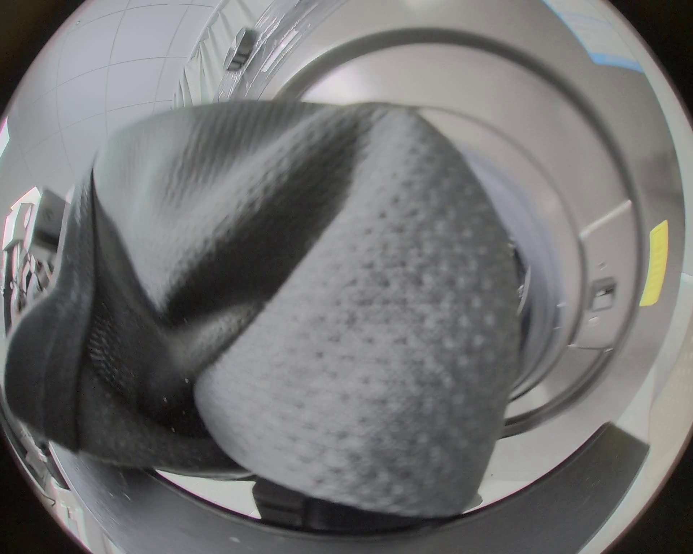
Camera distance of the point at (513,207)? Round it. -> Depth: 0.08 metres.
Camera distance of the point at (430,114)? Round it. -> Depth: 0.08 metres.
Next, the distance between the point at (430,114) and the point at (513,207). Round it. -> Approximately 0.07 metres.
